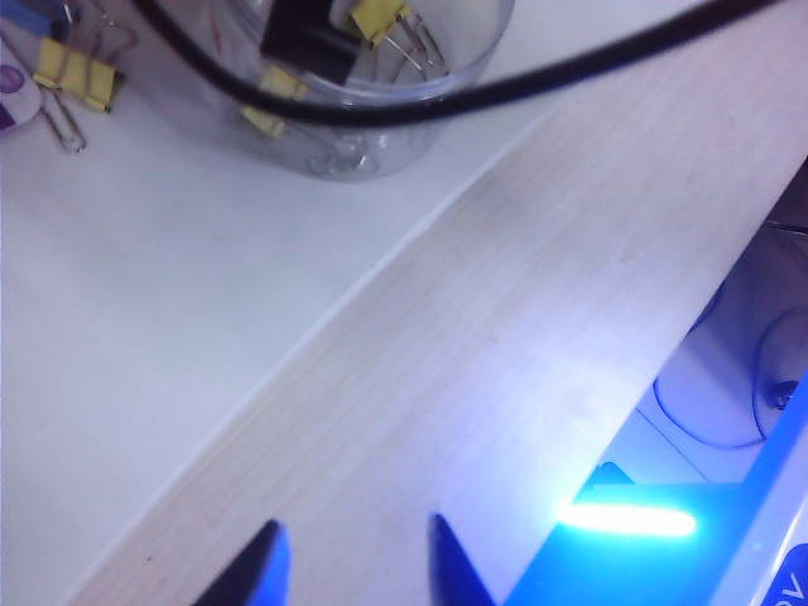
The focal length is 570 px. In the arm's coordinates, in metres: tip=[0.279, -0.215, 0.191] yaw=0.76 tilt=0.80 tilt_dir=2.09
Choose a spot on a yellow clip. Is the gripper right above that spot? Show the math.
Yellow clip: pixel (66, 70)
Where the gripper would land: (297, 483)
Gap right in the picture ≈ -0.096 m
Gap up in the picture ≈ 0.142 m
Picture right, in the arm's axes = (cos(yaw), sin(yaw)) = (cos(0.76), sin(0.76)) = (0.725, 0.689)
Picture up, in the arm's axes = (-sin(yaw), cos(yaw)) = (-0.689, 0.725)
Move = gap right · picture right + gap up · picture up = -0.096 · (0.725, 0.689) + 0.142 · (-0.689, 0.725) = (-0.167, 0.037) m
Goal = tip + move = (0.279, -0.215) + (-0.167, 0.037) = (0.112, -0.178) m
Length of the move = √((-0.167)² + 0.037²) = 0.171 m
Lined up (within 0.02 m)? 0.171 ≥ 0.02, so no
